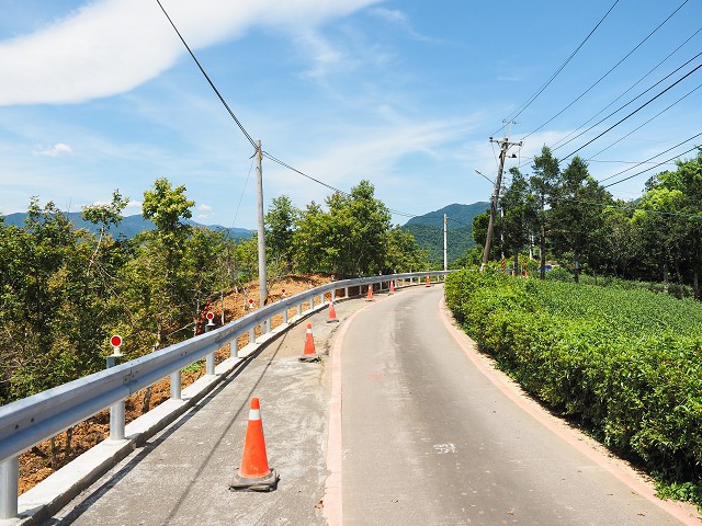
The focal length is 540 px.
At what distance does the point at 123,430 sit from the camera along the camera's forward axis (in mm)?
6088

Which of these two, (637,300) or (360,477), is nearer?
(360,477)

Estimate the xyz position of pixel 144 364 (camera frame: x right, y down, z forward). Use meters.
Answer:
(-2.46, 1.20, 6.54)

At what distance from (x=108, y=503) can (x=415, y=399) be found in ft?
16.4

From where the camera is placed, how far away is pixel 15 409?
4.21 m

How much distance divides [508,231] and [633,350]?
54511 mm

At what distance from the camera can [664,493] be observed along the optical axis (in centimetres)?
508

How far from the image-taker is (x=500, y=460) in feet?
19.7

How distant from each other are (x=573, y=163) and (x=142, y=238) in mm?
45399

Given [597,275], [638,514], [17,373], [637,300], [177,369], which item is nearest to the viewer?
[638,514]

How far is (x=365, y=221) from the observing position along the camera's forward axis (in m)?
36.7

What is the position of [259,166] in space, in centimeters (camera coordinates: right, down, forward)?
(-337, -358, 1997)

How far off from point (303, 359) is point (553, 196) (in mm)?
42618

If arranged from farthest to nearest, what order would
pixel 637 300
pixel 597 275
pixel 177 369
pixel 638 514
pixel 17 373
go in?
pixel 597 275 > pixel 637 300 > pixel 17 373 > pixel 177 369 > pixel 638 514

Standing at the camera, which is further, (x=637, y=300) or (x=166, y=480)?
(x=637, y=300)

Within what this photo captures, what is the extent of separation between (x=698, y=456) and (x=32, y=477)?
11984mm

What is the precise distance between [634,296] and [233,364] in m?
23.1

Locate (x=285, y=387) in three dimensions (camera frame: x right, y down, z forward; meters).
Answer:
(-1.09, 2.07, 9.19)

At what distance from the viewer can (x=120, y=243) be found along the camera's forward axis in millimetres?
27955

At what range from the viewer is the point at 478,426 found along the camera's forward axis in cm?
725

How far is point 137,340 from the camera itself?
57.2ft

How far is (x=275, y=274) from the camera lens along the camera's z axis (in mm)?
39168

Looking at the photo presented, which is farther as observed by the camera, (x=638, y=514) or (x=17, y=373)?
(x=17, y=373)
